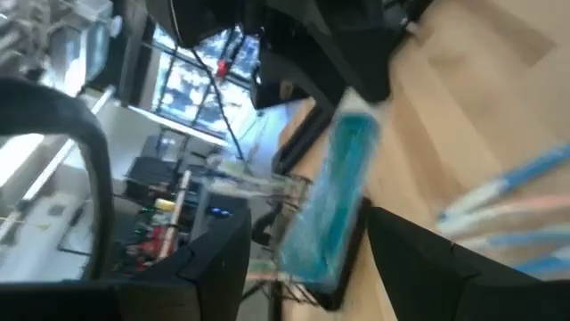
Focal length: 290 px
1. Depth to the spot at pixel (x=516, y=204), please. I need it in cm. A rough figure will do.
23
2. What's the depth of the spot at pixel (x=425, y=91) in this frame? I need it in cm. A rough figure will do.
37
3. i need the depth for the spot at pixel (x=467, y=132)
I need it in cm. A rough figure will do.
29
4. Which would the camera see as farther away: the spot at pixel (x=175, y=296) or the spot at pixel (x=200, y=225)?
spot at pixel (x=200, y=225)
